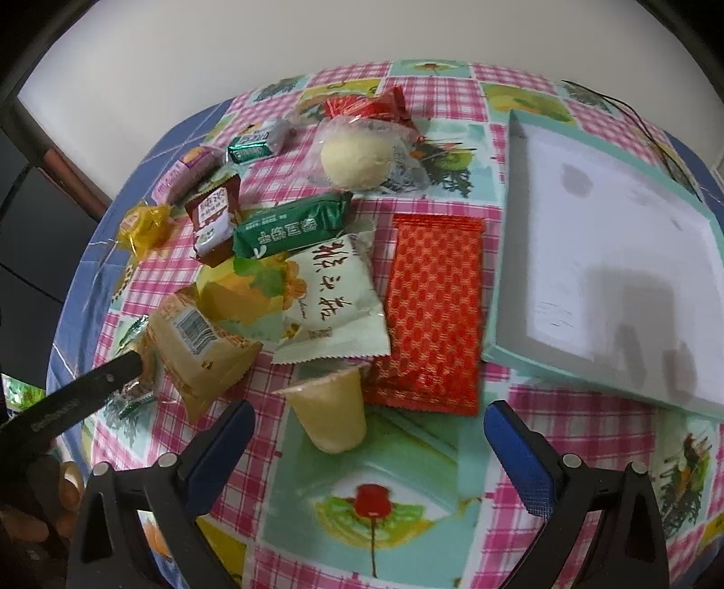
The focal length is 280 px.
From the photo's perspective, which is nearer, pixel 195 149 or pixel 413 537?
pixel 413 537

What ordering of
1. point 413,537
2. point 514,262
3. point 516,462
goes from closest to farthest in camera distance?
1. point 516,462
2. point 413,537
3. point 514,262

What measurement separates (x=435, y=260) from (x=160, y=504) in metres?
0.167

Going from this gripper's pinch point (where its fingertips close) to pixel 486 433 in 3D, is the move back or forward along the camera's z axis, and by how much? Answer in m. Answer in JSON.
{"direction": "back", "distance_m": 0.027}

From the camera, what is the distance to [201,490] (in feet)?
0.200

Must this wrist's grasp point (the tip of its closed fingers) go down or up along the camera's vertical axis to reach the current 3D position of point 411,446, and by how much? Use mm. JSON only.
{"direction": "down", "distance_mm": 29}

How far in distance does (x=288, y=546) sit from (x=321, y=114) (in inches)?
15.73

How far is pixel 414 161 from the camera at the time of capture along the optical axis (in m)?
0.186

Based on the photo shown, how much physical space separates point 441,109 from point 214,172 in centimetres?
27.5

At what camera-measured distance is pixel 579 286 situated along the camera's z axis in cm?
14.1

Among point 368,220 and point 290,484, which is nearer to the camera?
point 290,484

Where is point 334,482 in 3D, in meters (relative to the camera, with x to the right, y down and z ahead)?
(-0.017, 0.087, 0.130)

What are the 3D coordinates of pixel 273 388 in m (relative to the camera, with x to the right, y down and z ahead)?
(-0.057, 0.041, 0.158)

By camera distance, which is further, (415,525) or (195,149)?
(195,149)

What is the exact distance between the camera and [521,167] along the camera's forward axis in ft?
0.594

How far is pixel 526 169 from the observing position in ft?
0.590

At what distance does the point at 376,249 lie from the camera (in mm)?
182

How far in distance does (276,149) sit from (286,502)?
0.999 feet

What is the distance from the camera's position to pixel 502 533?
0.100 meters

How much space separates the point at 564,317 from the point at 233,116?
0.514 meters

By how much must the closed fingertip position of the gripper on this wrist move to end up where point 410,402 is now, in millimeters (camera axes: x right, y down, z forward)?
(21, 6, 8)

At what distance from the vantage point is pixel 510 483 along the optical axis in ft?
0.371

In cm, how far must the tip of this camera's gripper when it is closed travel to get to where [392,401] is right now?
1.7

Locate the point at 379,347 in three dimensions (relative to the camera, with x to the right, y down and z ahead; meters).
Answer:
(0.006, 0.014, 0.141)

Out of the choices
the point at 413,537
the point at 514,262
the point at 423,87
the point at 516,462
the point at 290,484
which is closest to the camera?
the point at 516,462

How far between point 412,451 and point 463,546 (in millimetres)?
63

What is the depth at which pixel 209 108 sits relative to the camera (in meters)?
0.412
